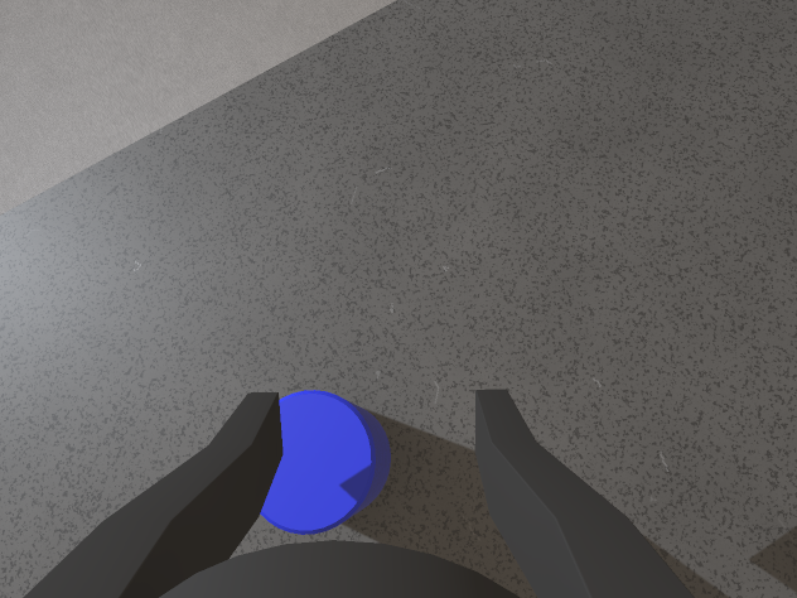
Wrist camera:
**Question:** Would moving the gripper 20 cm in its pointing direction leave it still before the spot at pixel (405,288)?
**Answer:** nope

**Question:** Is the arm lined up on the cylinder, give or take 5 cm?
**Answer:** yep

**Question:** How far apart are the fingertips and the spot at pixel (787,429)?
**Answer:** 18.1 cm

**Question:** Along the line the hand is pointing, how far ahead of the fingertips does the cylinder lie?
**Answer:** 1.1 cm

**Question:** How far forward is the spot at pixel (718,298), measured from the fingertips along where the gripper points?
**Answer:** 8.4 cm

**Question:** How far across, left or right, is the spot at pixel (405,288) from the jaws?
**Answer:** 0.9 cm to the right

**Question:** Shift the hand to face the spot at pixel (718,298): how much over and up or down?
**Answer:** 15.3 cm to the right and 1.7 cm up

